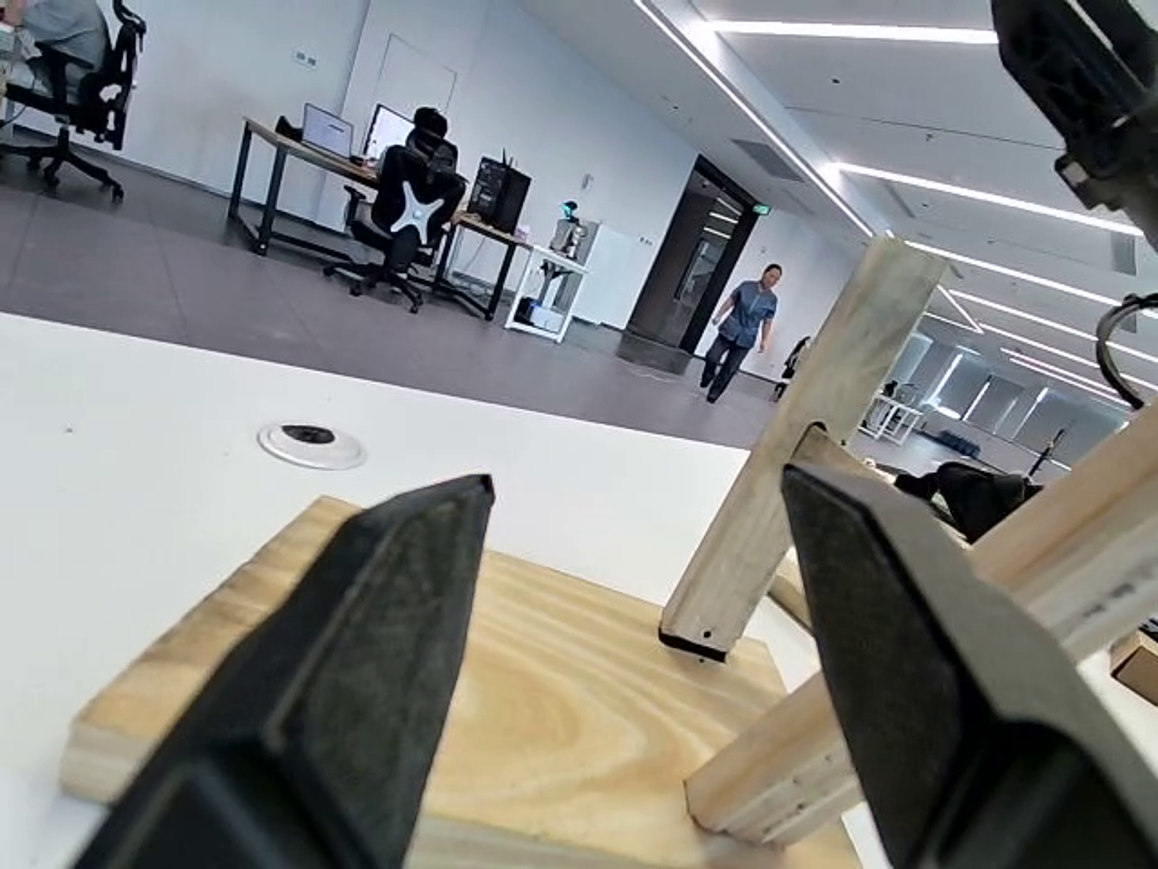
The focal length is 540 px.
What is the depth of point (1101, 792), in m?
0.045
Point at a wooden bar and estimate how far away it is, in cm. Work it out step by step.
Pixel: (882, 303)
Endpoints: (689, 648), (912, 248)
Span in pixels = sqrt((912 - 689)^2 + (648 - 248)^2) = 458 px
Real span: about 20.8 cm
Distance = focal length * real span / span in pixels = 540 * 20.8 / 458 = 24.5 cm
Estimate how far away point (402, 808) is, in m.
0.067
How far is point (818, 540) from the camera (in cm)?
8.3
